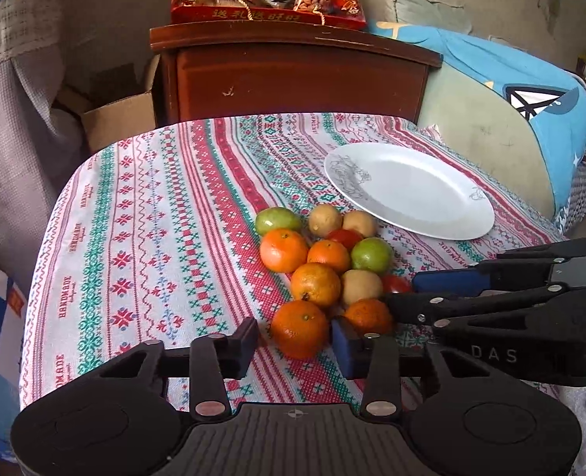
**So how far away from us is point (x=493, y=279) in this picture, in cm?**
14.9 centimetres.

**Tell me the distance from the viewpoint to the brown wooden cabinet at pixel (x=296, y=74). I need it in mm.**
358 millimetres.

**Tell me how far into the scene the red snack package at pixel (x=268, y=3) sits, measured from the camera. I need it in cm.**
42.7 centimetres.

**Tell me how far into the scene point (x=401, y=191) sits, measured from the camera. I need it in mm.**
304 millimetres.

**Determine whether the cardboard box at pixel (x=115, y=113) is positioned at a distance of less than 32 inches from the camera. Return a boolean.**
True

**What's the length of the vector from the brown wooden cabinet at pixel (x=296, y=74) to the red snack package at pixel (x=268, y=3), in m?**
0.244 metres.

